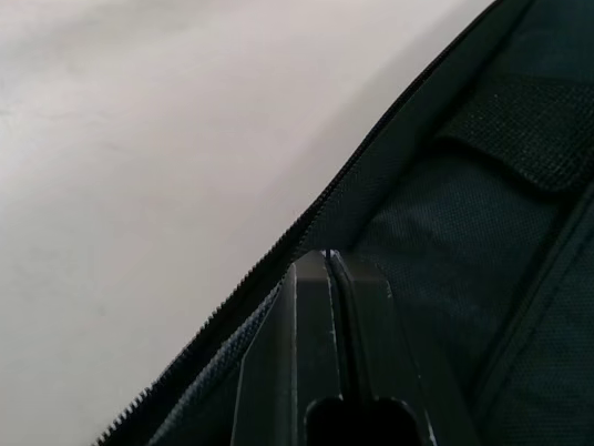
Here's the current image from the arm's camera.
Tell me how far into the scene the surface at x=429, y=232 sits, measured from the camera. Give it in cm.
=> 10.7 cm
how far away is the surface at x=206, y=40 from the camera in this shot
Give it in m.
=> 0.173 m
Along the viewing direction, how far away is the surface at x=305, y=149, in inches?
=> 6.0 in
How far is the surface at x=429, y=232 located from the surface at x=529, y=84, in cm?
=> 6.5 cm
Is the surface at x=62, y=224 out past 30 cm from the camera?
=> Nope
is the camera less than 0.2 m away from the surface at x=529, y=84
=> Yep
